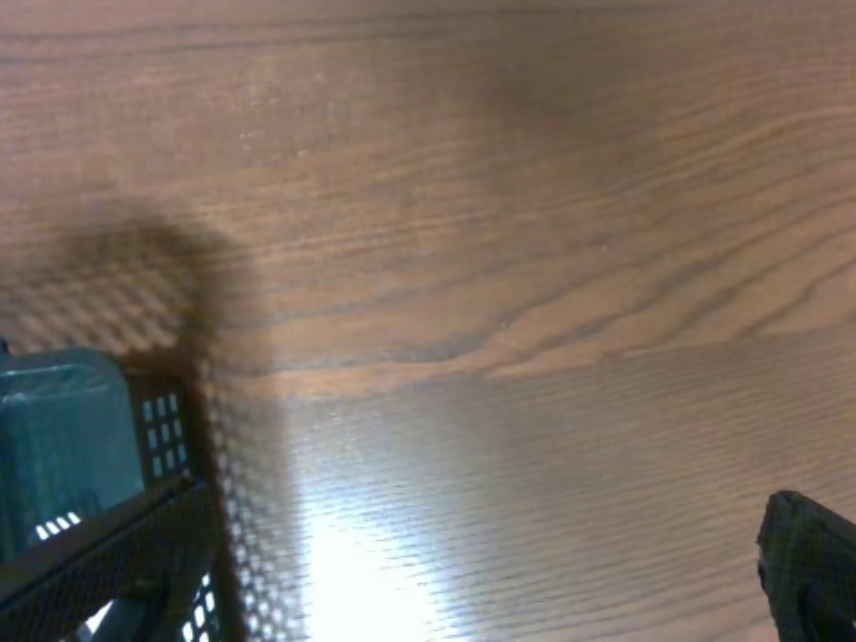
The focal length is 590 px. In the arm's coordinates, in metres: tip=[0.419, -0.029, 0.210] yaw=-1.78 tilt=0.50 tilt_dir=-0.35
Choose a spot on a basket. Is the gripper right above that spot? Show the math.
Basket: at (36, 464)
Where the gripper would land: (453, 407)
Gap right in the picture ≈ -0.213 m
Gap up in the picture ≈ -0.029 m
Picture right, in the arm's axes = (cos(yaw), sin(yaw)) = (cos(-1.78), sin(-1.78)) = (-0.208, -0.978)
Picture up, in the arm's axes = (-sin(yaw), cos(yaw)) = (0.978, -0.208)
Move = gap right × picture right + gap up × picture up = -0.213 × (-0.208, -0.978) + (-0.029) × (0.978, -0.208) = (0.016, 0.214) m
Goal = tip + move = (0.419, -0.029) + (0.016, 0.214) = (0.435, 0.185) m
Length of the move = √(0.016² + 0.214²) = 0.215 m
Lined up (within 0.02 m)? 0.215 ≥ 0.02, so no
